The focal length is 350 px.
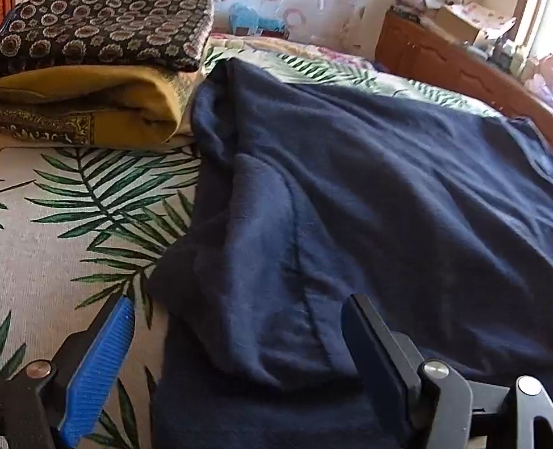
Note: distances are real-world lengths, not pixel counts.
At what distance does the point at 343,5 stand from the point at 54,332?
223.4cm

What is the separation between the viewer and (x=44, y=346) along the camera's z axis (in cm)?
10.8

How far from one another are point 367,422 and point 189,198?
13.8 centimetres

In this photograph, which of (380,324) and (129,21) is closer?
(380,324)

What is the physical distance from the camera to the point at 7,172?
16.3 cm

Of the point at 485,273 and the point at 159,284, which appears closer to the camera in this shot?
the point at 159,284

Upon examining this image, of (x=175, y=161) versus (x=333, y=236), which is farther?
(x=175, y=161)

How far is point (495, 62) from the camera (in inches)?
56.41

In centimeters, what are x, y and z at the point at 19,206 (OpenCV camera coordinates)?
(-13.5, -0.9, 15.0)

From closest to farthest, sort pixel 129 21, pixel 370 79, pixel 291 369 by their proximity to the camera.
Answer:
1. pixel 291 369
2. pixel 129 21
3. pixel 370 79

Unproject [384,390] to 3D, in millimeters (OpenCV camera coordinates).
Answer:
(28, 42, 79)

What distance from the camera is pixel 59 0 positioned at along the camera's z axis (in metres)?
0.214

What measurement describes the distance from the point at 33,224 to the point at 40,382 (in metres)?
0.115

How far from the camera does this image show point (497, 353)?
0.474 feet

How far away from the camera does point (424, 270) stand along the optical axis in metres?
0.166

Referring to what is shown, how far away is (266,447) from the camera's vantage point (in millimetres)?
101

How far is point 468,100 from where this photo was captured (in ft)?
1.587

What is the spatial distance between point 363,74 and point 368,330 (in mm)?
402

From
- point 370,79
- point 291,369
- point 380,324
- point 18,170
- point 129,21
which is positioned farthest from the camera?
point 370,79

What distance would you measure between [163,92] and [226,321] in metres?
0.127

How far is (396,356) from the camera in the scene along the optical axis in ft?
0.268

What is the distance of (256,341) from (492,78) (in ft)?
5.597

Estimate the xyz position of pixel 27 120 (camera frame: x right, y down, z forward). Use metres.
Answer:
(-0.149, -0.063, 0.167)
